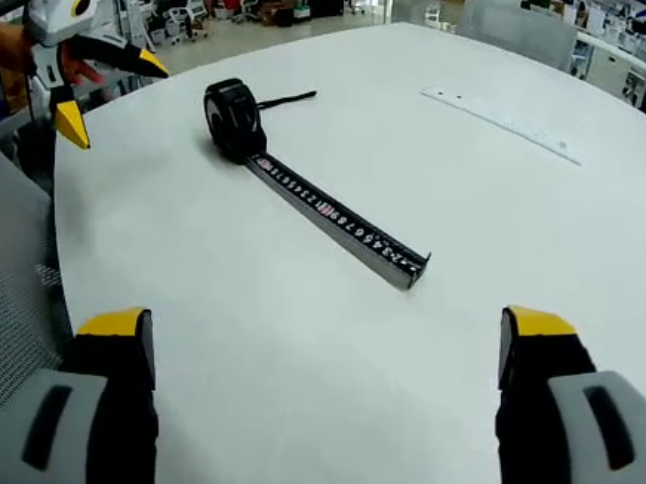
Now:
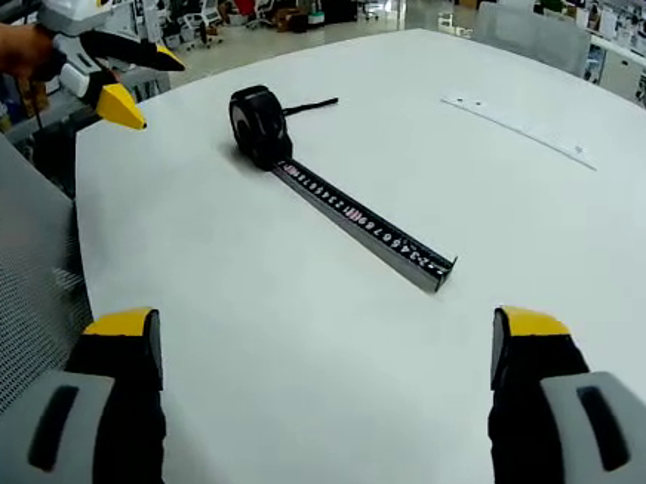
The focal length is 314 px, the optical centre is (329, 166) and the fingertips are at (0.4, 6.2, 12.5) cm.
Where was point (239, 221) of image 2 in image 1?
[212, 215]
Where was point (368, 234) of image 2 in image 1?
[339, 229]
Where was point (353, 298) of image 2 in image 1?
[324, 294]
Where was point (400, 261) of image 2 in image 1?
[372, 257]
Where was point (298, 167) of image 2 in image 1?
[271, 161]
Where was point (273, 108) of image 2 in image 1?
[246, 101]
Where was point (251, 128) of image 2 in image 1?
[224, 121]
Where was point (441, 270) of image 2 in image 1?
[414, 267]
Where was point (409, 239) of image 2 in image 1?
[382, 234]
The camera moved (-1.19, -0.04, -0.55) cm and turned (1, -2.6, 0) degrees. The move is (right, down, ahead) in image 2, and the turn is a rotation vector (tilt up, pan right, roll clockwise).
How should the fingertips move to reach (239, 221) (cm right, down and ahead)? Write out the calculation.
In image 1: (212, 215)
Lens distortion: too large to triangulate
Estimated depth ≈ 29.4 cm
Right of the camera ≈ -8.8 cm
Down from the camera ≈ 5.3 cm
Offset = (right, down, depth) − fingertips = (-8.8, 5.3, 29.4) − (0.4, 6.2, 12.5) = (-9.2, -0.9, 16.9) cm
Between the fingers? no
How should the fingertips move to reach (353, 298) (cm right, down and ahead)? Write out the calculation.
In image 1: (324, 294)
Lens distortion: too large to triangulate
Estimated depth ≈ 22.4 cm
Right of the camera ≈ 1.8 cm
Down from the camera ≈ 10.0 cm
Offset = (right, down, depth) − fingertips = (1.8, 10.0, 22.4) − (0.4, 6.2, 12.5) = (1.4, 3.8, 9.9) cm
Between the fingers? no
